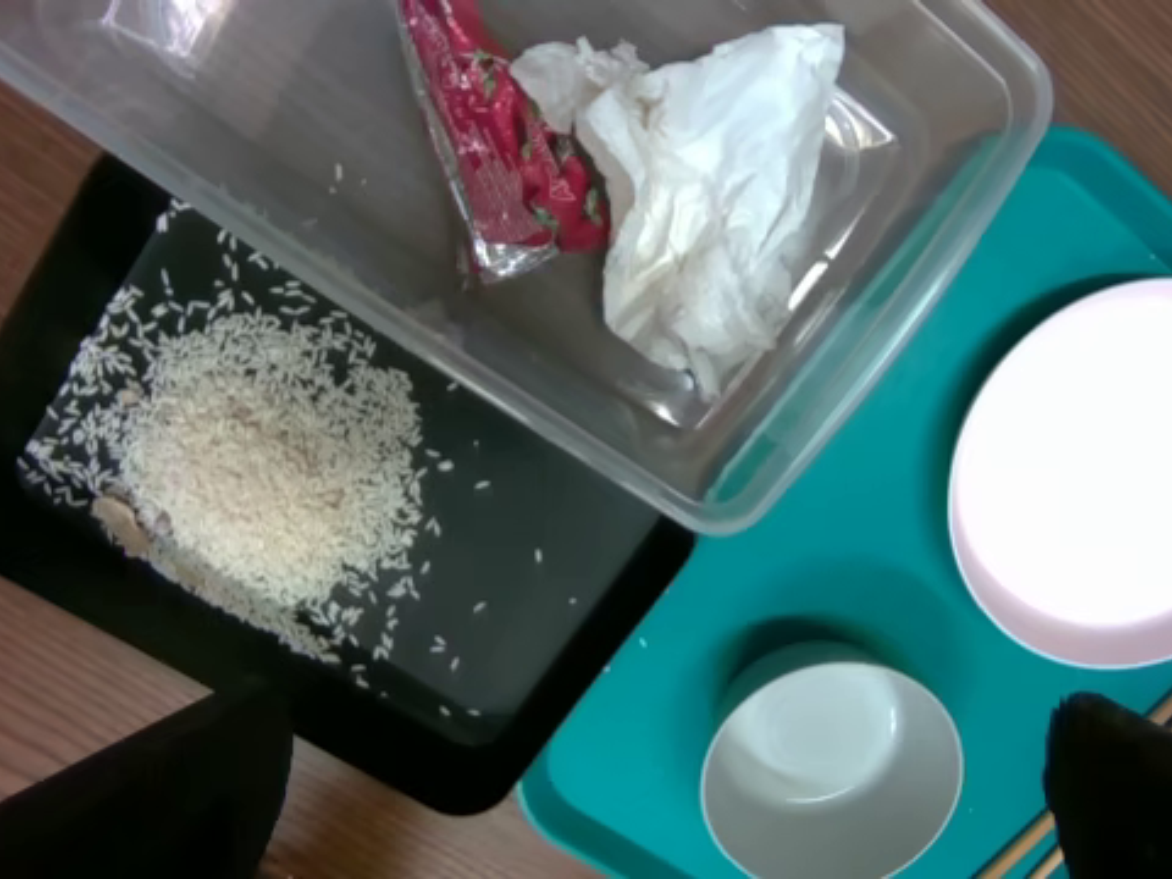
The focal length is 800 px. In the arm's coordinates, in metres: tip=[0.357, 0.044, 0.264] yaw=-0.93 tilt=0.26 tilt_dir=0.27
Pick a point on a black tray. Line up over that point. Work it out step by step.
Black tray: pixel (35, 477)
Where the gripper would land: (611, 391)
Error right in the picture ≈ -0.256 m
Error up in the picture ≈ -0.040 m
Picture right, in the arm's axes = (cos(yaw), sin(yaw)) = (cos(-0.93), sin(-0.93)) = (0.598, -0.802)
Picture up, in the arm's axes = (-sin(yaw), cos(yaw)) = (0.802, 0.598)
Move = error right · picture right + error up · picture up = -0.256 · (0.598, -0.802) + (-0.040) · (0.802, 0.598) = (-0.185, 0.181) m
New position = tip + move = (0.357, 0.044) + (-0.185, 0.181) = (0.172, 0.225) m
Length of the move = √((-0.185)² + 0.181²) = 0.259 m
Lined up before the move (within 0.02 m)? 0.259 ≥ 0.02, so no
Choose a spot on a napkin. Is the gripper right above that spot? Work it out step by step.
Napkin: pixel (706, 184)
Where the gripper would land: (611, 391)
Error right in the picture ≈ 0.033 m
Error up in the picture ≈ 0.085 m
Picture right, in the arm's axes = (cos(yaw), sin(yaw)) = (cos(-0.93), sin(-0.93)) = (0.598, -0.802)
Picture up, in the arm's axes = (-sin(yaw), cos(yaw)) = (0.802, 0.598)
Move = error right · picture right + error up · picture up = 0.033 · (0.598, -0.802) + 0.085 · (0.802, 0.598) = (0.088, 0.024) m
New position = tip + move = (0.357, 0.044) + (0.088, 0.024) = (0.445, 0.068) m
Length of the move = √(0.088² + 0.024²) = 0.091 m
Lined up (within 0.02 m)? 0.091 ≥ 0.02, so no
